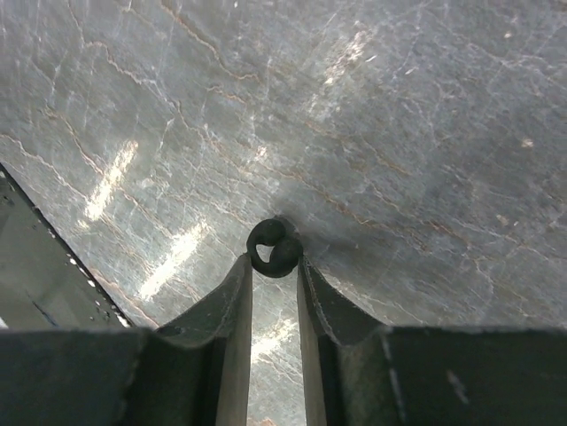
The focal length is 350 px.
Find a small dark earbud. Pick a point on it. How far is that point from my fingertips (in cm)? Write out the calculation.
Where the fingertips would meet: at (277, 262), depth: about 14.9 cm
Small dark earbud: at (283, 232), depth: about 15.3 cm
Forward = object depth - fingertip depth = 15.3 - 14.9 = 0.4 cm
Right of the fingertips: about 0.2 cm
Down from the fingertips: about -1.2 cm
Distance = sqrt(forward^2 + right^2 + down^2) = sqrt(0.4^2 + 0.2^2 + (-1.2)^2) = 1.3 cm
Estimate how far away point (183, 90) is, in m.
0.156
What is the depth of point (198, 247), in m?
0.178
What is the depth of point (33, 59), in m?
0.188
